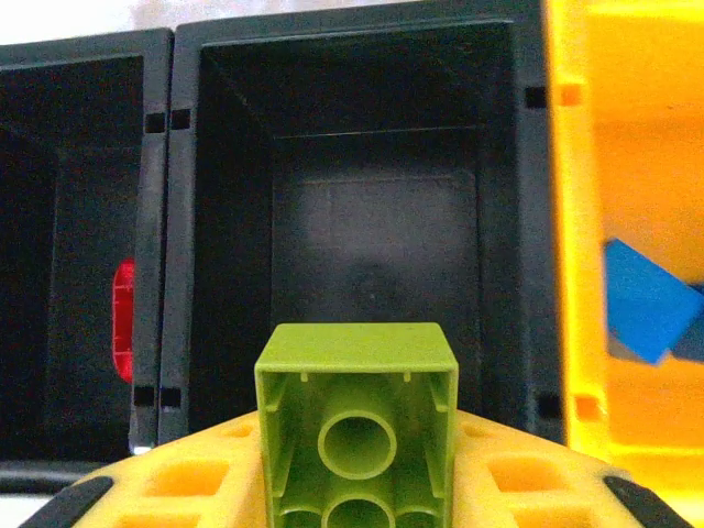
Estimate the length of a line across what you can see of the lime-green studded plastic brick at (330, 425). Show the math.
Real size ≈ 3.2 cm
Opposite edges: (260, 425), (454, 425)
Size in pixels = 454 - 260 = 194 px
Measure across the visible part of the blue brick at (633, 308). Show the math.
Real size ≈ 3.1 cm
Opposite edges: (615, 335), (662, 267)
Size in pixels = √((662 - 615)² + (335 - 267)²) = 83 px
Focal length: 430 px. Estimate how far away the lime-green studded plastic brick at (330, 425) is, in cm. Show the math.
Depth = focal length × real size / size in pixels = 430 × 3.2 / 194 = 7.1 cm
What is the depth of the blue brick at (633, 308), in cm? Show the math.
Depth = focal length × real size / size in pixels = 430 × 3.1 / 83 = 16.1 cm
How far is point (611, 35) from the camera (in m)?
0.134
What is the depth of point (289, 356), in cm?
7.2
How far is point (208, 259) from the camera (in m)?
0.147
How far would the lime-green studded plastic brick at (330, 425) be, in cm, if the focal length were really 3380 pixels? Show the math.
Depth = focal length × real size / size in pixels = 3380 × 3.2 / 194 = 55.8 cm
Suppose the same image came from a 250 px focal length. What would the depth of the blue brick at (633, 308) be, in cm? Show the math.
Depth = focal length × real size / size in pixels = 250 × 3.1 / 83 = 9.3 cm
